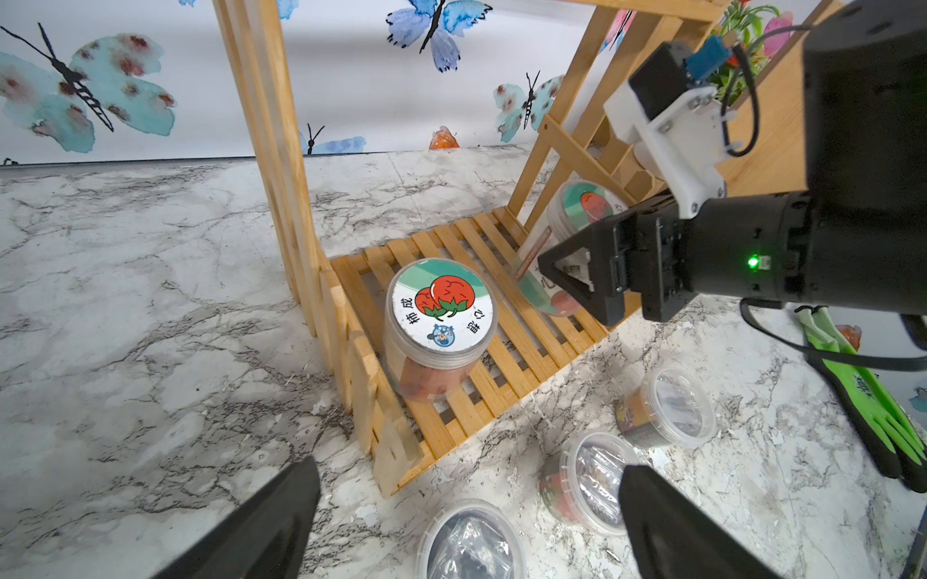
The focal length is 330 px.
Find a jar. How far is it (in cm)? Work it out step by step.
Location: (442, 316)
Opposite edges: (384, 328), (495, 333)
Apparent size = √((495 − 384)² + (333 − 328)²) = 111 px
Physical size ≈ 7.7 cm
Depth = focal length × physical size ÷ apparent size = 330 × 7.7 ÷ 111 = 22.9 cm
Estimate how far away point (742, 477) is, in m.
0.357
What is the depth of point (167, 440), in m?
0.237
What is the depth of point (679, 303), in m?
0.193
